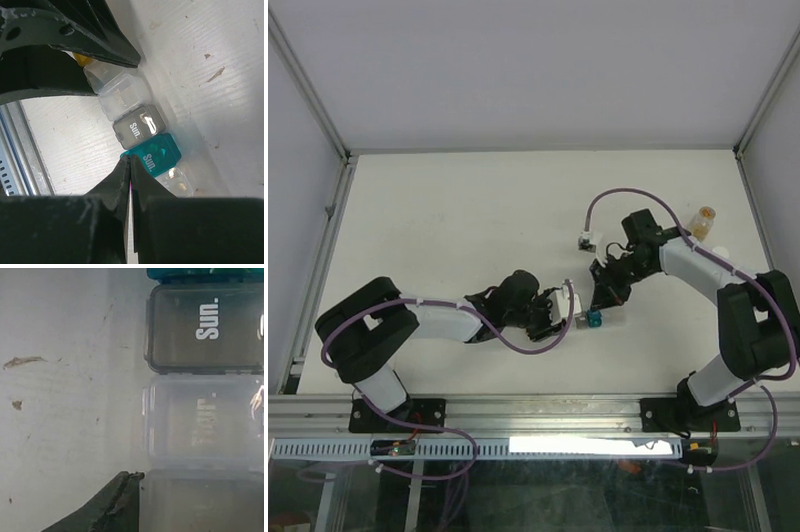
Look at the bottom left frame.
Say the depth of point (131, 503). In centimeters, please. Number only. 12.2
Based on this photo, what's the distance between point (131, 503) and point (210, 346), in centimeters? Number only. 5.2
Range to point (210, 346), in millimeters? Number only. 135
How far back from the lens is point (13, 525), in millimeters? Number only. 172
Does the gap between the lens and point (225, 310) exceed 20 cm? No.
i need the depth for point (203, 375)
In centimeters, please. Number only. 13.7
